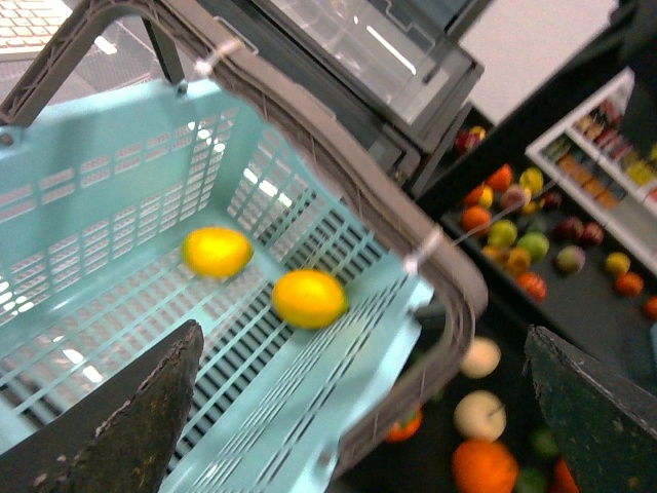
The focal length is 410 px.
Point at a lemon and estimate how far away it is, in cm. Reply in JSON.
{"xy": [309, 298], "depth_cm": 45.9}
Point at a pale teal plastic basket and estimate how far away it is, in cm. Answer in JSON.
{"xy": [119, 172], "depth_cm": 33.9}
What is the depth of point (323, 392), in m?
0.305
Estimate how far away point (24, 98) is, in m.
0.236
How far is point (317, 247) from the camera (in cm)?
49.0
